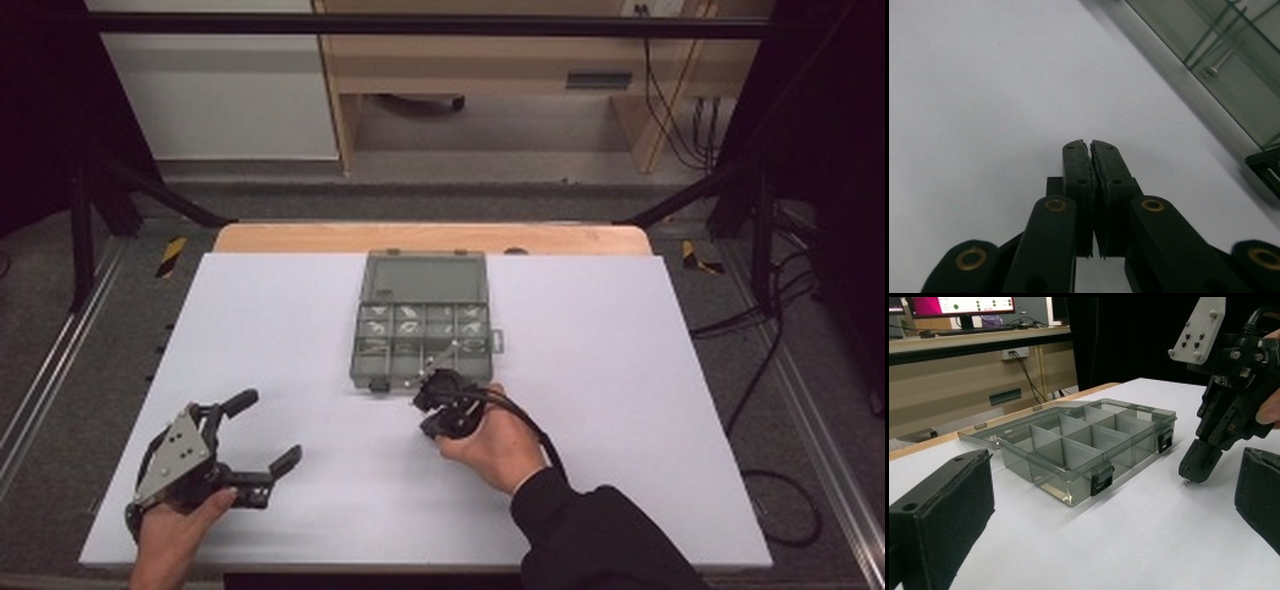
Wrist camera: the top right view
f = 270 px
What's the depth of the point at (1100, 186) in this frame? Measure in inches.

3.1 in, roughly.

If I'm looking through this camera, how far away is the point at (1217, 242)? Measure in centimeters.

About 11.1 cm from the camera.

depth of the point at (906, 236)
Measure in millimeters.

Close to 108 mm.

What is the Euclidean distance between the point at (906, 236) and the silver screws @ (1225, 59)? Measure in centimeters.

My estimate is 14.4 cm.

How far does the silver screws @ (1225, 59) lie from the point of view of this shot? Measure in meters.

It's about 0.097 m away.

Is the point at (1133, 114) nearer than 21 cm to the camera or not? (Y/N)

Y

